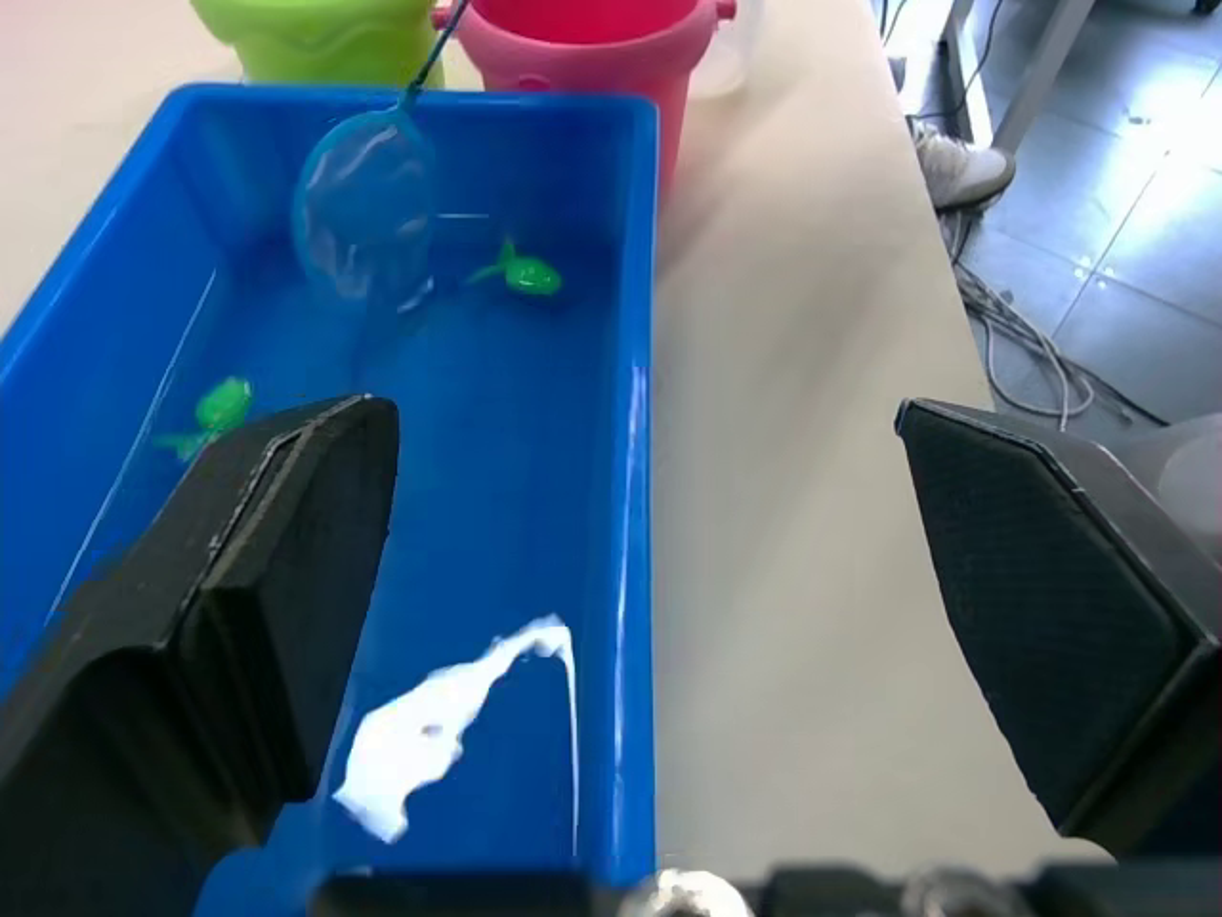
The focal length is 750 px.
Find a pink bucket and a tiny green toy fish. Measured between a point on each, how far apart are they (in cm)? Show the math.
Pink bucket: pixel (652, 65), depth: about 29.0 cm
Tiny green toy fish: pixel (222, 409), depth: about 26.8 cm
Offset across the image: about 20.6 cm
Depth offset = 29.0 - 26.8 = 2.2 cm
Straight-line distance = sqrt(offset across the image^2 + depth offset^2) = sqrt(20.6^2 + 2.2^2) = 20.7 cm
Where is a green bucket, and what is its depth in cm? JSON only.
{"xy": [350, 42], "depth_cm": 31.0}
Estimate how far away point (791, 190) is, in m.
0.395
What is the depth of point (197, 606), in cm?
5.6
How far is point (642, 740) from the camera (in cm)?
16.3
